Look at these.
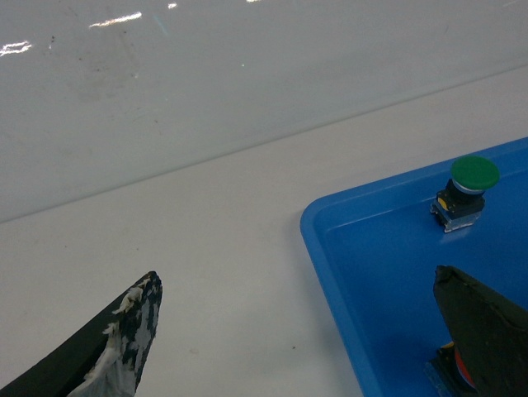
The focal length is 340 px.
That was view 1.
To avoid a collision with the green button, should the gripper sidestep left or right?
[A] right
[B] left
[B] left
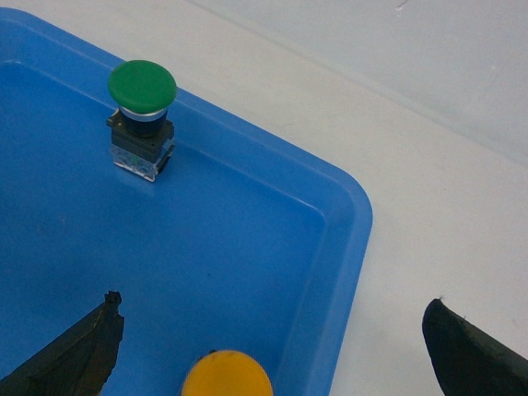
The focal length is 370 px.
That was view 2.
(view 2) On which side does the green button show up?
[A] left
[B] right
[A] left
